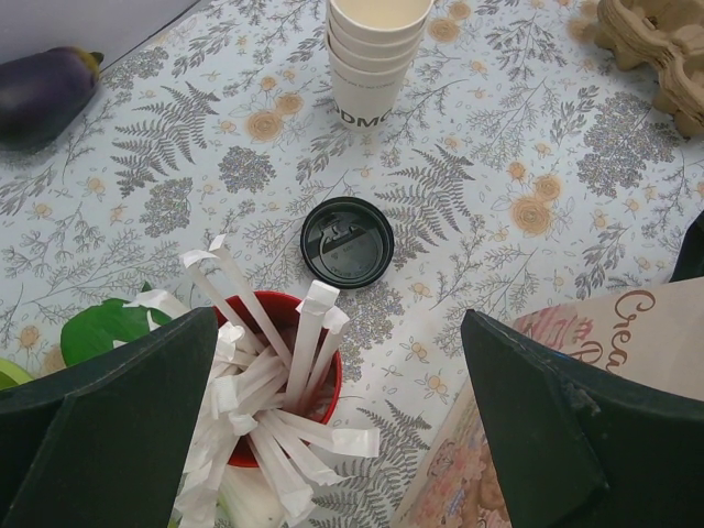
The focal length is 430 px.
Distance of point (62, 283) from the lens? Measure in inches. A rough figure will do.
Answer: About 17 in.
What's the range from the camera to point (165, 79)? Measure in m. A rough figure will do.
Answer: Its depth is about 0.50 m.
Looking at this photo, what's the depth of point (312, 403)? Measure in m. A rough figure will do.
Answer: I'd estimate 0.31 m.
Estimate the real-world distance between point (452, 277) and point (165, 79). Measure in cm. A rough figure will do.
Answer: That's roughly 40 cm.
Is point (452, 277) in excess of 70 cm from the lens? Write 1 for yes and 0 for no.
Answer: 0
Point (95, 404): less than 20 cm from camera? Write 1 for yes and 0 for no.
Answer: 1
